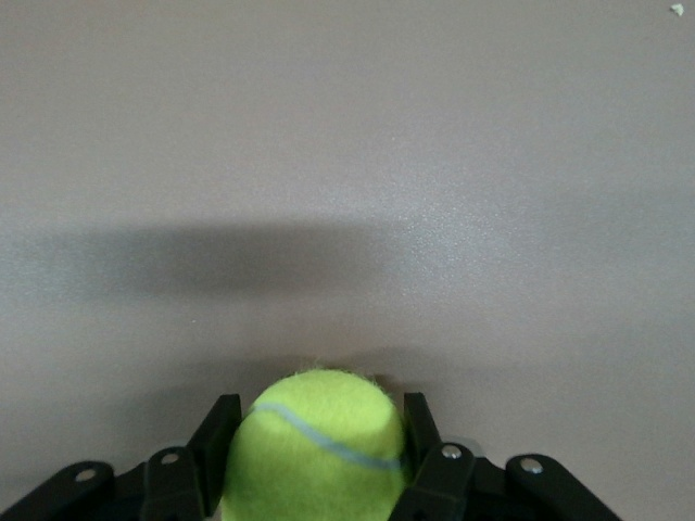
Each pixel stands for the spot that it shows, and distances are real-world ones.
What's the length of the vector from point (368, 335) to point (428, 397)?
I'd say 36 millimetres.
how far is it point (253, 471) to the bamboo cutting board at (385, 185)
No bamboo cutting board in view, so I can't say.
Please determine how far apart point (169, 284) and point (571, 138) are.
Straight line: 175 millimetres.
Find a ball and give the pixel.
(315, 467)
